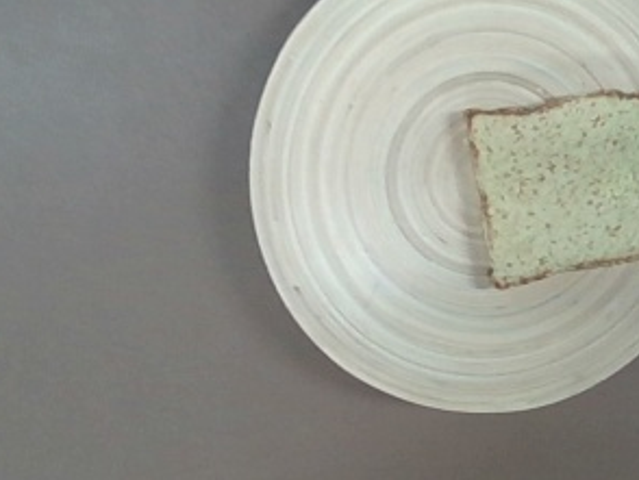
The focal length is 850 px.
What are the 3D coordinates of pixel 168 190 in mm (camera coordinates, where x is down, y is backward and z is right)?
(-32, -564, -96)

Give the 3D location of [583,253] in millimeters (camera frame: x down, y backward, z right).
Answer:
(8, -523, 169)

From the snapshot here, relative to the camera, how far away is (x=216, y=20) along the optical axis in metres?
0.546

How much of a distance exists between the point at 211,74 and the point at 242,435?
0.798 feet

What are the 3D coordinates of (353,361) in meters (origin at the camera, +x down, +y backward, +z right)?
(0.078, -0.540, 0.022)

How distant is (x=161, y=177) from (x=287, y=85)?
0.108m

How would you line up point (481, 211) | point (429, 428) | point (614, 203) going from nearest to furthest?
point (614, 203)
point (481, 211)
point (429, 428)

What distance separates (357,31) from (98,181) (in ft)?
0.630

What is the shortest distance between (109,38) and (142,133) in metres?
0.062

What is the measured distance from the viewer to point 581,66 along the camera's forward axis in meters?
0.523

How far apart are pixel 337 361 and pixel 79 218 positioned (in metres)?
0.191

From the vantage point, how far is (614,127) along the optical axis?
50.9cm

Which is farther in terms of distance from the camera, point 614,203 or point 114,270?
point 114,270

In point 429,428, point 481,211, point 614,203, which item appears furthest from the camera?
point 429,428

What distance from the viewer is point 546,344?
0.542 metres

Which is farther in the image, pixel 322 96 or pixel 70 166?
pixel 70 166

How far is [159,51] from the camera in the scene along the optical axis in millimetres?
549

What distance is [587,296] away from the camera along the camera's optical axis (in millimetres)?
536

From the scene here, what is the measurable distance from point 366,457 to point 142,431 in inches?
6.04

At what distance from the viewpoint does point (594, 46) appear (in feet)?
1.696

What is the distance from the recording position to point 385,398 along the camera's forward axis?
0.585 meters

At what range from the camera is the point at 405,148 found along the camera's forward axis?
54.3cm
